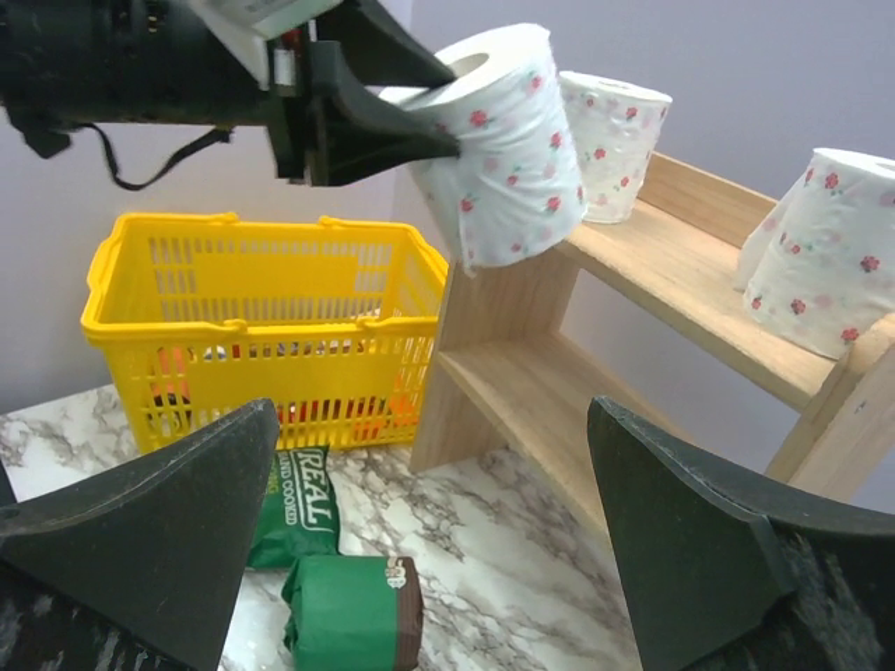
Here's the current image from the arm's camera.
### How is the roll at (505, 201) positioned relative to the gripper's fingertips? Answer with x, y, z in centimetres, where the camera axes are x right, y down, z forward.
(3.9, -10.4, 18.9)

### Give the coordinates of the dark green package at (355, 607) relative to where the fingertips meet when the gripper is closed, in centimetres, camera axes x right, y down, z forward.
(-8.1, 22.6, 35.0)

